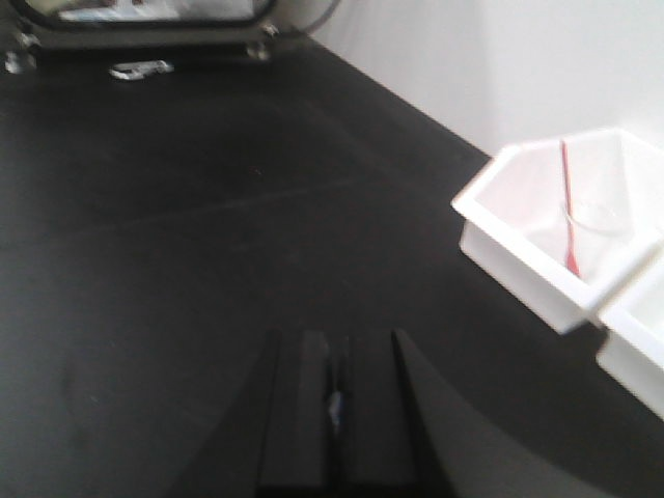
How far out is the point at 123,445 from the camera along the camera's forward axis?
0.332m

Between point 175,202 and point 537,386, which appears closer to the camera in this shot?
point 537,386

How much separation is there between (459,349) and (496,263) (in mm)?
101

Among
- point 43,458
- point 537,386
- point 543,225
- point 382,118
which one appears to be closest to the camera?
point 43,458

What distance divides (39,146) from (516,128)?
1.942 ft

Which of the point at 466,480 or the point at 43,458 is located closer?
the point at 466,480

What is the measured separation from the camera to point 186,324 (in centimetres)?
42.6

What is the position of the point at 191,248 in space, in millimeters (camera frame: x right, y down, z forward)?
(-137, 14, 501)

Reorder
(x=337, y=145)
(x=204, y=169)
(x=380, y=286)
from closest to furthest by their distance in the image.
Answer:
(x=380, y=286), (x=204, y=169), (x=337, y=145)

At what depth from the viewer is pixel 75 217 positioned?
503 mm

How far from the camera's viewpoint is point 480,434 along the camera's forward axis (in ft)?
0.250

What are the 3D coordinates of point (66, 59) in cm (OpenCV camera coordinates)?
(-37.6, -24.8, 73.2)

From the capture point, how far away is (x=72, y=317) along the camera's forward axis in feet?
1.322

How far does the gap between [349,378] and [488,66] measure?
704 mm

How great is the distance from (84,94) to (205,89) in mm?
173

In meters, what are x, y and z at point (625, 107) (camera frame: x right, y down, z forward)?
(0.327, -0.142, 0.576)

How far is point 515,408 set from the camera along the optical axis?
41.3 centimetres

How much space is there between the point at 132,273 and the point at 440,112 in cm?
53.7

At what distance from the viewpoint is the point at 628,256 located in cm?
42.5

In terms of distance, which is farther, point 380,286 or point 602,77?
point 602,77

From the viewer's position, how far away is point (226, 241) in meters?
0.521

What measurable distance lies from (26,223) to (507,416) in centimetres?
45.4

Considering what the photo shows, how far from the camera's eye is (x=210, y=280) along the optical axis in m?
0.473
